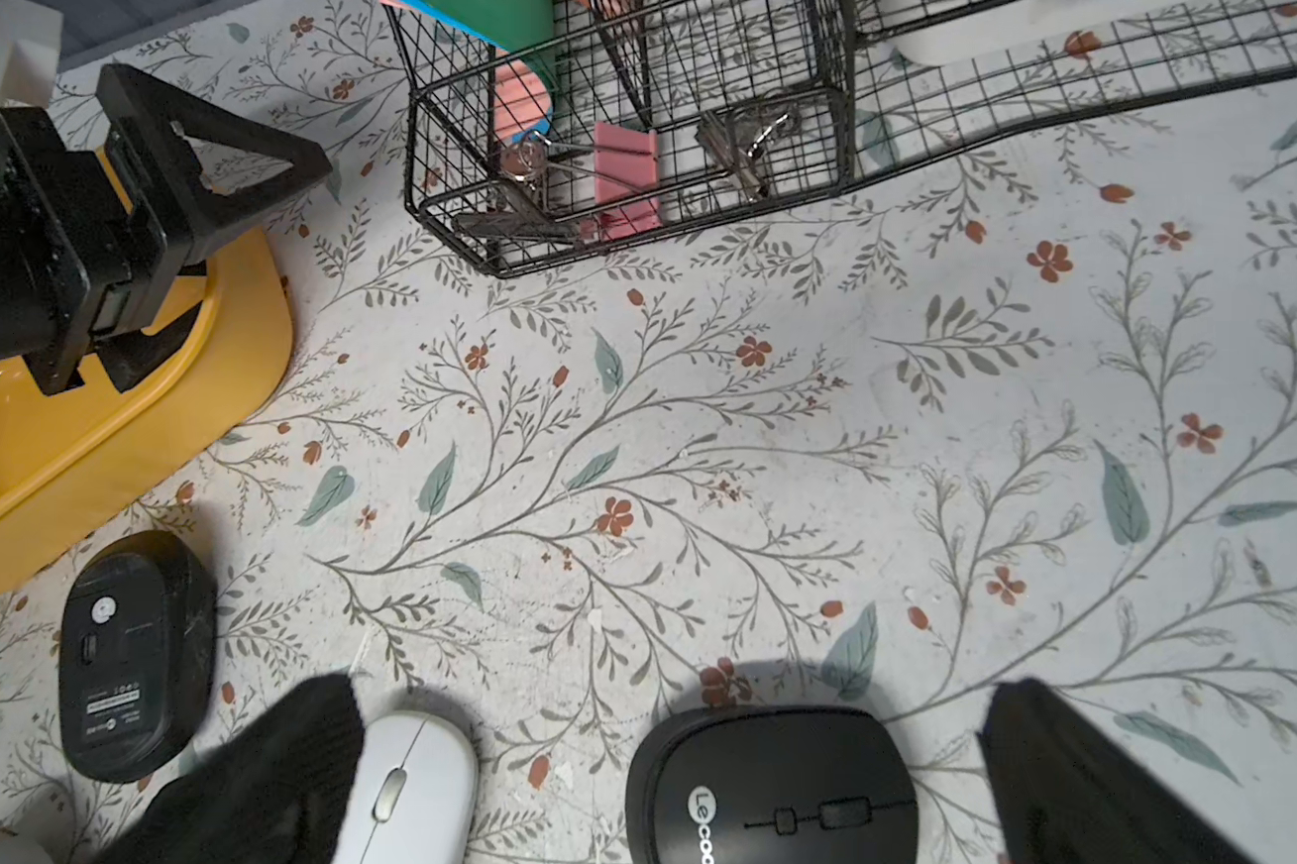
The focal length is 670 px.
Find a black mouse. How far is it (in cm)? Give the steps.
Position in the image: (767, 814)
Endpoints: (628, 830), (918, 810)
Size in the image = sqrt((918 - 628)^2 + (830 - 810)^2) = 291 px
True size ≈ 9.7 cm
Depth = focal length * true size / size in the image = 670 * 9.7 / 291 = 22.3 cm
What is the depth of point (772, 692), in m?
0.25
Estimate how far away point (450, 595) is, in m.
0.30
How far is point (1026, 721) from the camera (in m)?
0.09
